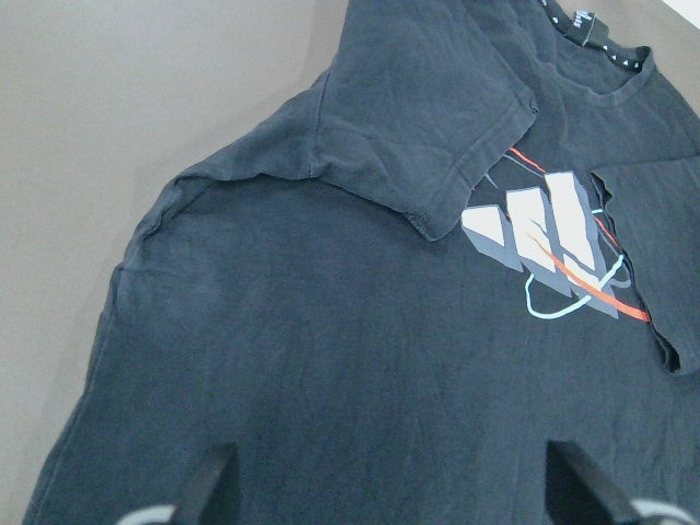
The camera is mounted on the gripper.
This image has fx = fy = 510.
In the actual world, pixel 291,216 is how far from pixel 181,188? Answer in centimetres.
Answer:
6.7 cm
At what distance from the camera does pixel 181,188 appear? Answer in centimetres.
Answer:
28.0 cm
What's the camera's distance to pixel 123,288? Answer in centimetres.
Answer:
26.0 cm
